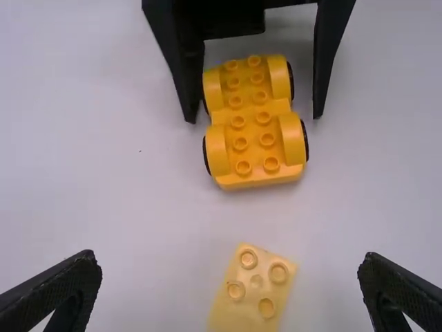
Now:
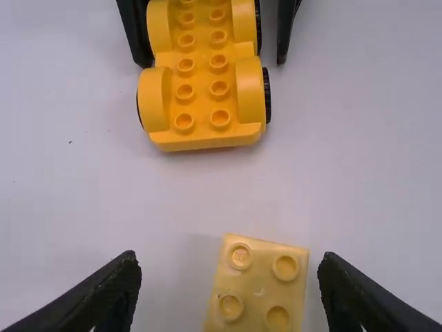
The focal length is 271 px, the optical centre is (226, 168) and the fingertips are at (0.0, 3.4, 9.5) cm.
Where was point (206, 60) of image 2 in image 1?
[253, 116]
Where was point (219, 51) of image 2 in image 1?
[262, 108]
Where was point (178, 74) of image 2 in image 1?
[233, 128]
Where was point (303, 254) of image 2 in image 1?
[293, 265]
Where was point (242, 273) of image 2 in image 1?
[246, 271]
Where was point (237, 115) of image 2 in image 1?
[284, 160]
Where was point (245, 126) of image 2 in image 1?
[290, 168]
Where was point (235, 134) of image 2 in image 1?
[282, 175]
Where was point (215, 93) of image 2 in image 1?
[264, 143]
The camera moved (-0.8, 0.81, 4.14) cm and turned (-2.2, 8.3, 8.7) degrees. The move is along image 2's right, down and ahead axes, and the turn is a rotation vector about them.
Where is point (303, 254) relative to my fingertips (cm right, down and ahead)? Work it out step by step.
Same point in image 1: (293, 265)
Lens distortion: small
Without the rotation = (293, 265) rotated by (2.2, -8.3, -8.7) degrees = (265, 243)
Disparity in x = 265 - 303 = -38 px
Pixels from centre = 265 - 226 = 39 px
Depth = (focal length · move right - pixels from centre · move ahead) / disparity = (271 · (-0.8) - 39 · 4.14) / (-38) = (-216.8 - 161.46) / (-38) = -378.26 / (-38) = 10.0 cm
Right of the camera = (x - centre x) · depth / focal length = (303 - 226) · 10.0 / 271 = 2.8 cm
Down from the camera = (y - centre y) · depth / focal length = (254 - 168) · 10.0 / 271 = 3.2 cm
From the fingertips = (right, down, depth) - fingertips = (2.8, 3.2, 10.0) - (0.0, 3.4, 9.5) = (2.8, -0.2, 0.5) cm
Between the fingers? maybe
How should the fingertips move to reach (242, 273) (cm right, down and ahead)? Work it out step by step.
Same point in image 1: (246, 271)
Lens distortion: small
Without the rotation = (246, 271) rotated by (2.2, -8.3, -8.7) degrees = (221, 258)
Disparity in x = 221 - 242 = -21 px
Pixels from centre = 221 - 226 = -5 px
Depth = (focal length · move right - pixels from centre · move ahead) / disparity = (271 · (-0.8) - (-5) · 4.14) / (-21) = (-216.8 - (-20.7)) / (-21) = -196.1 / (-21) = 9.3 cm
Right of the camera = (x - centre x) · depth / focal length = (242 - 226) · 9.3 / 271 = 0.5 cm
Down from the camera = (y - centre y) · depth / focal length = (273 - 168) · 9.3 / 271 = 3.6 cm
From the fingertips = (right, down, depth) - fingertips = (0.5, 3.6, 9.3) - (0.0, 3.4, 9.5) = (0.5, 0.2, -0.2) cm
Between the fingers? yes
